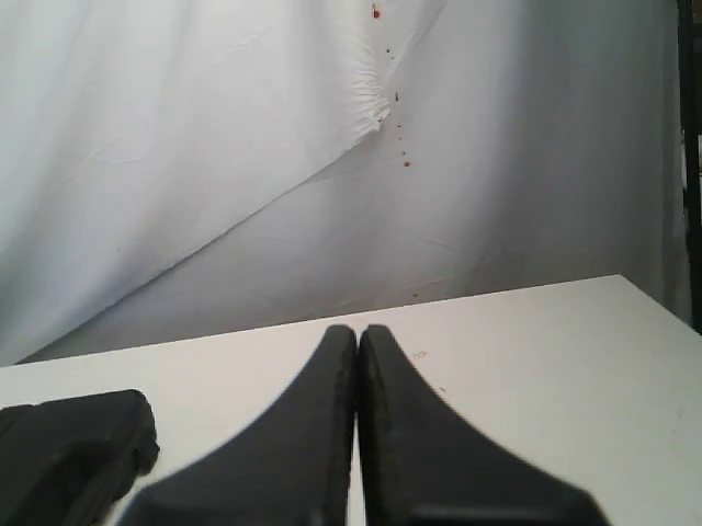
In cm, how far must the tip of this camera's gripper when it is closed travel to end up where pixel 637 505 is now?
34.7

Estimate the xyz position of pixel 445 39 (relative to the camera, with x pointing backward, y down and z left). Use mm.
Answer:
(-910, -337, -160)

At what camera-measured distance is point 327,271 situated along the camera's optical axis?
3.326 ft

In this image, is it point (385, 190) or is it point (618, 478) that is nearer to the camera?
point (618, 478)

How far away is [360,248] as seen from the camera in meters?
1.003

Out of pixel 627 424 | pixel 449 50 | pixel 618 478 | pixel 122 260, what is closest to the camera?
pixel 618 478

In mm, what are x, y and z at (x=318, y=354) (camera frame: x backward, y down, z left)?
(-100, 21, 6)

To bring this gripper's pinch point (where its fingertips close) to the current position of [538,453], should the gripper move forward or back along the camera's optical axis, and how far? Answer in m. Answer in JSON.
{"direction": "forward", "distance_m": 0.311}

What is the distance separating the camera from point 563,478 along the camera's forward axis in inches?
15.85

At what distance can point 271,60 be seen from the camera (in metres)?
0.895

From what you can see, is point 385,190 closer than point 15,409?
No

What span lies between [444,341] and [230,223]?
501mm

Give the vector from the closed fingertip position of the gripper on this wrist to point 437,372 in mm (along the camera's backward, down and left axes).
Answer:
(-444, 103, -89)

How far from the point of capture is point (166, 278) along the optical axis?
100.6cm

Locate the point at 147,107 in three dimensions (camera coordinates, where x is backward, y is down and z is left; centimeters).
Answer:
(-90.6, -22.2, 33.7)

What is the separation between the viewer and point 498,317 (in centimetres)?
65.7

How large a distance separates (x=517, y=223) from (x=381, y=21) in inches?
16.95

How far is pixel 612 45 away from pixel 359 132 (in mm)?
451

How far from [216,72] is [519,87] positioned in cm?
51.3

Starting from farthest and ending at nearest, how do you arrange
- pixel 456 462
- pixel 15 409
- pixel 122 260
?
pixel 122 260
pixel 15 409
pixel 456 462

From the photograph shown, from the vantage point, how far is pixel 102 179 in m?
0.935

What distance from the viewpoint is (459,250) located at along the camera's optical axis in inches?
39.79

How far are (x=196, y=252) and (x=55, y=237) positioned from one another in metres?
0.242

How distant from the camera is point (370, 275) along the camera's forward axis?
1.019 metres

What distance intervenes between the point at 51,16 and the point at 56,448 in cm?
70.4

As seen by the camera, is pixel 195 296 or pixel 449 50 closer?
pixel 449 50

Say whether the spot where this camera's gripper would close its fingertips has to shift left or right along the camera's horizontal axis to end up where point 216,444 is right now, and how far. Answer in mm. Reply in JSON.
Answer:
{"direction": "left", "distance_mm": 126}
